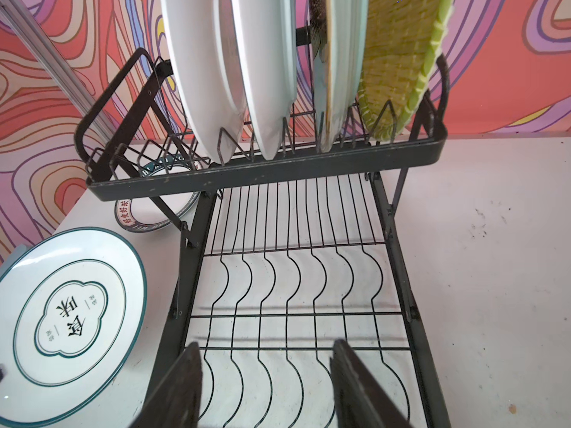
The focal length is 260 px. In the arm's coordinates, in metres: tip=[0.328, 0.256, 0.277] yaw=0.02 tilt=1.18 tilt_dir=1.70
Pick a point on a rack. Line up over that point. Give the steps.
Rack: at (268, 173)
Spot straight below the gripper: (316, 412)
Offset right in the picture ≈ 0.002 m
Offset up in the picture ≈ 0.112 m
Picture right, in the arm's axes = (cos(yaw), sin(yaw)) = (cos(0.02), sin(0.02)) = (1.000, 0.020)
Picture up, in the arm's axes = (-sin(yaw), cos(yaw)) = (-0.020, 1.000)
Move = offset right * picture right + offset up * picture up = 0.002 * (1.000, 0.020) + 0.112 * (-0.020, 1.000) = (0.000, 0.112) m
Goal = tip + move = (0.328, 0.256) + (0.000, 0.112) = (0.328, 0.368) m
Length of the move = sqrt(0.000^2 + 0.112^2) = 0.112 m
Lined up before moving (within 0.02 m)? 0.112 >= 0.02, so no
